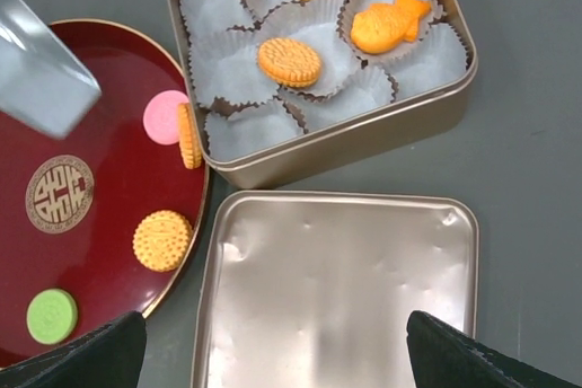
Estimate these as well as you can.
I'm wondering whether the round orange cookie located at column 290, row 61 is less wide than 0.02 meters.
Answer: nope
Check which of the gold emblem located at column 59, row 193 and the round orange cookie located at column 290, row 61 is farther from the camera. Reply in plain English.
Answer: The gold emblem, it's more distant.
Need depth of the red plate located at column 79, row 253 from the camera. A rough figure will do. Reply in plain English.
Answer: It's roughly 0.37 meters from the lens.
